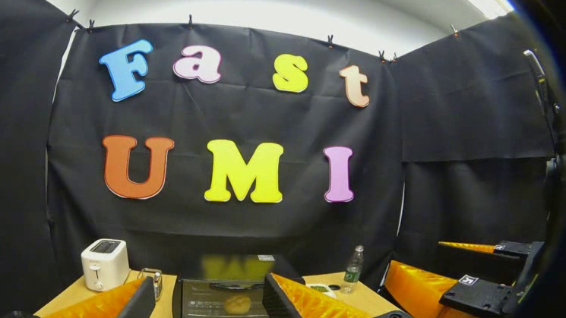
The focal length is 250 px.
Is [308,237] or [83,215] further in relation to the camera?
[308,237]

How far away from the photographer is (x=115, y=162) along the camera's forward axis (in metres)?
0.81

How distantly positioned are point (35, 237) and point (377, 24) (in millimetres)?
2354

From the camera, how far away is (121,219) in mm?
775

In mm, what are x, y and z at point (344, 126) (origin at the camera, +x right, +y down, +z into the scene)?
(309, -181, 1164)

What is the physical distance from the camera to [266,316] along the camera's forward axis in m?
0.50

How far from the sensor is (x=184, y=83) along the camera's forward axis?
0.98 metres

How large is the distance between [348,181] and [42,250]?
1387 millimetres

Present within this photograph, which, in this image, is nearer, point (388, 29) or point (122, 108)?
point (122, 108)

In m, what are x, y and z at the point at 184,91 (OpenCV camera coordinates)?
(-0.416, -0.350, 0.975)

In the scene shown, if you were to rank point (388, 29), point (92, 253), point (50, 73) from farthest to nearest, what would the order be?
point (388, 29)
point (50, 73)
point (92, 253)

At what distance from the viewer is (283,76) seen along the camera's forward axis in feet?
3.69

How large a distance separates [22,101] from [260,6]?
133.9 cm

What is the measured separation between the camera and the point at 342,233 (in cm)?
107.2

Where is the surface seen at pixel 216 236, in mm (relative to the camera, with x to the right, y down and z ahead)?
(-257, 354, 898)

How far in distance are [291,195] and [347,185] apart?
27.8cm

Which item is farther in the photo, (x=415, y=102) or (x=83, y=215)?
(x=415, y=102)

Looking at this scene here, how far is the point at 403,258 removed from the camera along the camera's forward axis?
3.363 ft

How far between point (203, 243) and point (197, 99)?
70.4 cm

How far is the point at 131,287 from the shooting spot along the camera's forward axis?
0.10 meters

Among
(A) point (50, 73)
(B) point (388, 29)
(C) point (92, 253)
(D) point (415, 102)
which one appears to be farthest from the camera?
(B) point (388, 29)

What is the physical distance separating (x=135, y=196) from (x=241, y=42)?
97.4 centimetres

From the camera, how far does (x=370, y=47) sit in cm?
132.2
